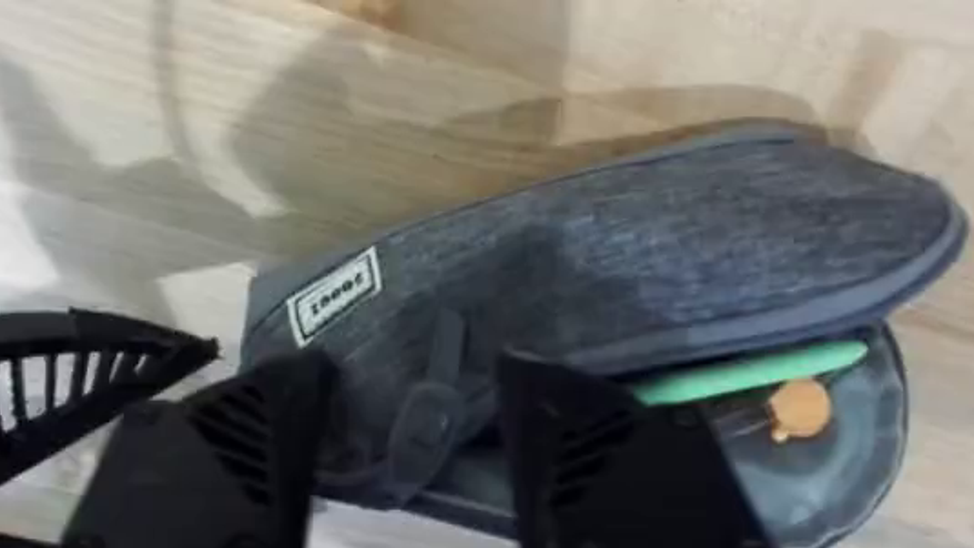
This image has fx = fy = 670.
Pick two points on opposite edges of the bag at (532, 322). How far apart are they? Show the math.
Real size ≈ 21.9 cm
Endpoints: (250, 300), (898, 351)
Size in the image = √((898 − 250)² + (351 − 300)²) = 650 px
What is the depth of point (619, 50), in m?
0.220
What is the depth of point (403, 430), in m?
0.199
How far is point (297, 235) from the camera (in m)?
0.256
